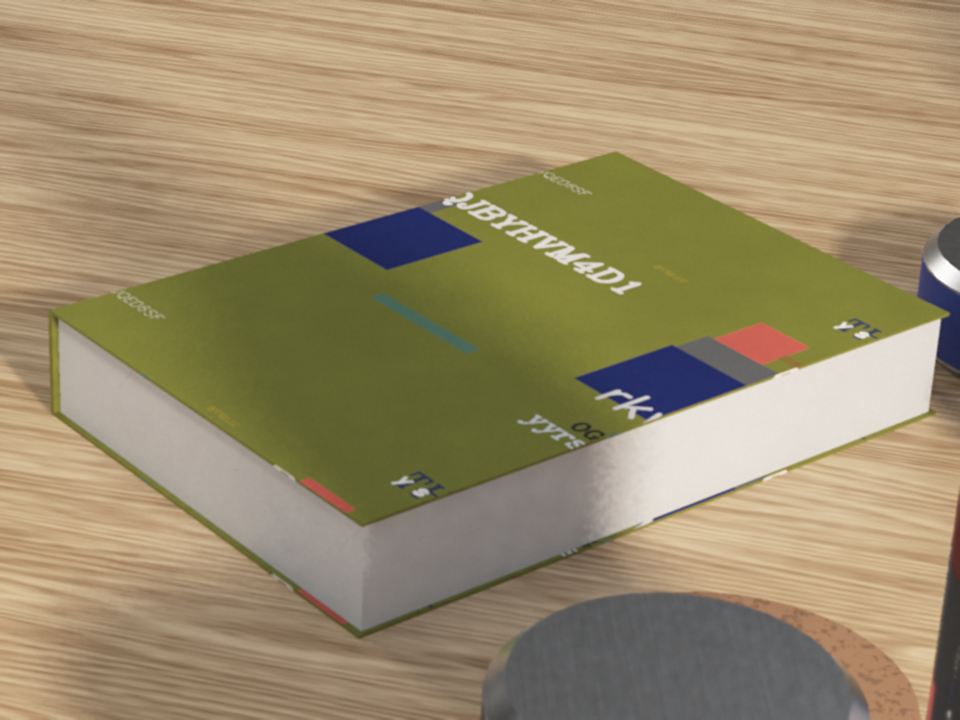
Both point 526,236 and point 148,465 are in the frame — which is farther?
point 526,236

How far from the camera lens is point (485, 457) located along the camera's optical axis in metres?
0.76

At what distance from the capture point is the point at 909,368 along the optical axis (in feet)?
2.81

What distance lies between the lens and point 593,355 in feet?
2.68

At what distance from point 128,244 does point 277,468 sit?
22.9 cm

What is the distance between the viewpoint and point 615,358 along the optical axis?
0.82m

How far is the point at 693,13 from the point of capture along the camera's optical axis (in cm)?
119.7

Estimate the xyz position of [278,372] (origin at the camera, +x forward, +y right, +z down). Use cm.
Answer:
(79.8, -5.8, 0.4)

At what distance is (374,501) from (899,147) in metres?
0.40

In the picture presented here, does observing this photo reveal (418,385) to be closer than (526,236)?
Yes

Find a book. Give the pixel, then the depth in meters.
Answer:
[487,381], 0.799 meters

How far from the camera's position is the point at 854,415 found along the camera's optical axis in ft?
2.78

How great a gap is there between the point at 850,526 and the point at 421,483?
0.455ft

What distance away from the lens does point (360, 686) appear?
71.9cm

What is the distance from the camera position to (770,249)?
35.09 inches

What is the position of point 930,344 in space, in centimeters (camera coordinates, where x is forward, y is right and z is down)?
(85.7, 13.9, -0.5)

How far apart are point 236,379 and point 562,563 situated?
0.11 m

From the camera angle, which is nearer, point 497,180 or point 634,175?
point 634,175
